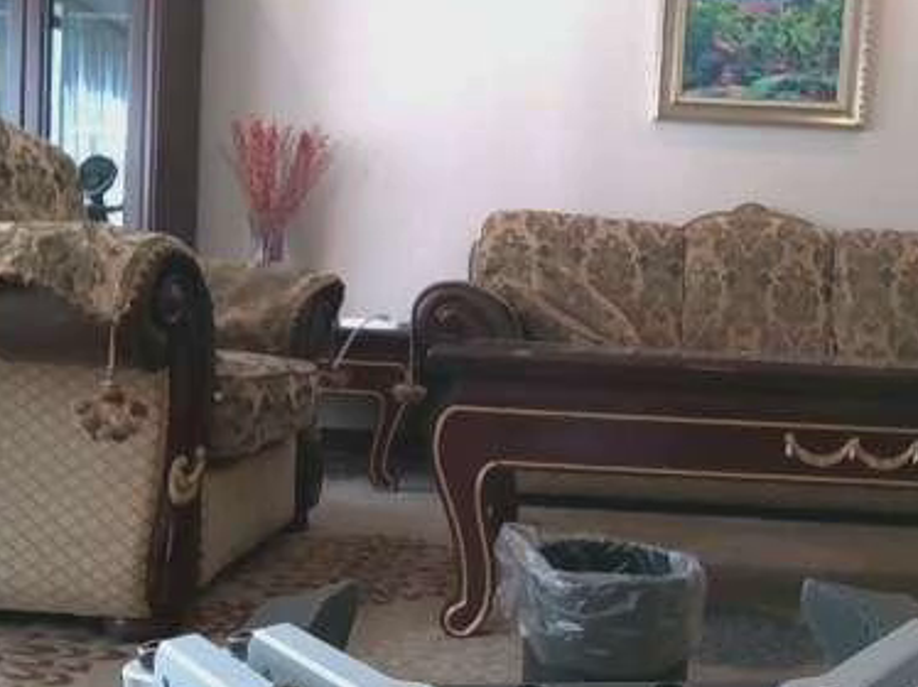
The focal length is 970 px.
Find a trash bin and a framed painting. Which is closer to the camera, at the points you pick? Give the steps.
Trash bin: at (605, 609), depth: about 113.5 cm
Framed painting: at (767, 33), depth: about 363.7 cm
Comparison: 113.5 < 363.7
Closer: trash bin
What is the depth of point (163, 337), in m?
1.496
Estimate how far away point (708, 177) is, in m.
3.686
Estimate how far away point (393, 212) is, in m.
3.740
